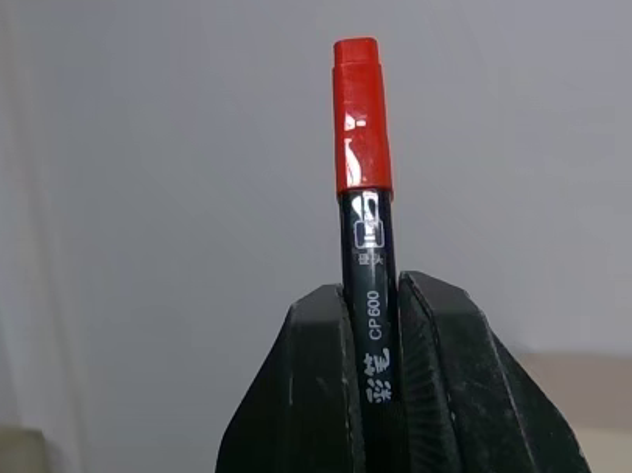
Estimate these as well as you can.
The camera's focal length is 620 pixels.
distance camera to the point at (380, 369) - 0.085 m
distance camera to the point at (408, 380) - 0.075 m
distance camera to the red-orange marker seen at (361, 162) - 0.103 m
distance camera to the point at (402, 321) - 0.088 m
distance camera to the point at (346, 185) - 0.103 m
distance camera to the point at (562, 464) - 0.060 m
